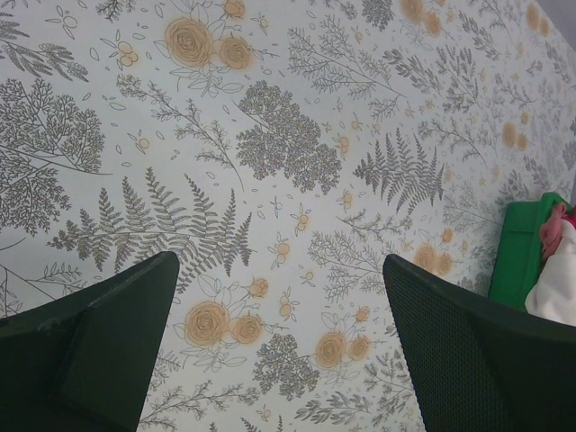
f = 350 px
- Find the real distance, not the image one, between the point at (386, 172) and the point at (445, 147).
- About 4.5 in apart.
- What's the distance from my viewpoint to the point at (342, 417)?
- Estimated at 15.5 in.
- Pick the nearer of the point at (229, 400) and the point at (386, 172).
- The point at (229, 400), it seems.
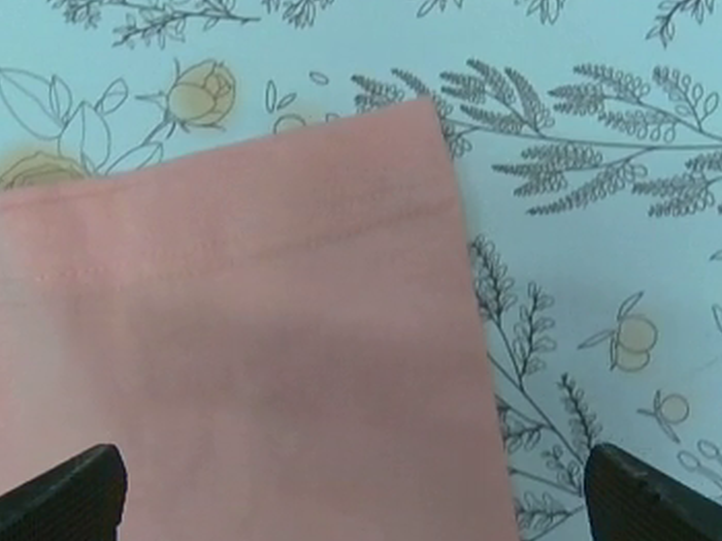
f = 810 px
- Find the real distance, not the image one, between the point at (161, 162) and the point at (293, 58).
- About 1.7 in apart.
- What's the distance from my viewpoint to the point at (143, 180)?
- Estimated at 8.7 in.
